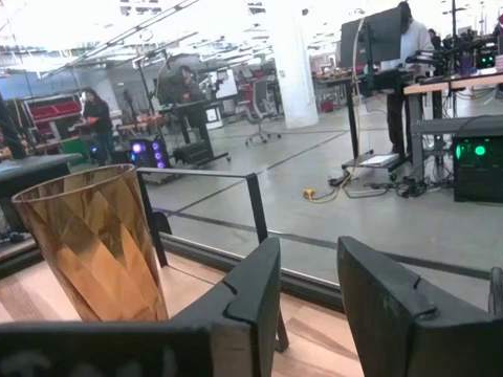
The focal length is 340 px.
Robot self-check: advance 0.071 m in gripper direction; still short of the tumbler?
yes
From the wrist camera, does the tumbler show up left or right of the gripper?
Aligning the TCP with the tumbler requires a shift to the left.
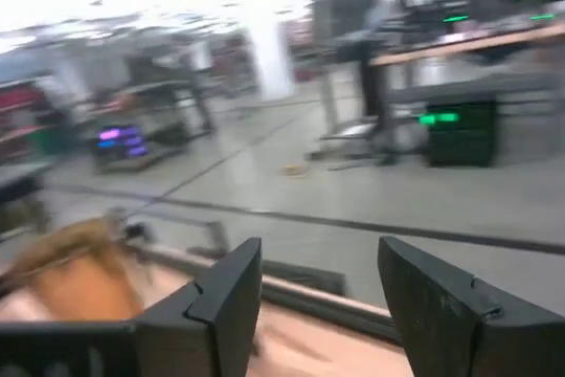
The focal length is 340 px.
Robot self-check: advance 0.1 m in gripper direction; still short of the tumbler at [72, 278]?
yes
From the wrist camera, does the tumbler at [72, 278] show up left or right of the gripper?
Aligning the TCP with the tumbler at [72, 278] requires a shift to the left.
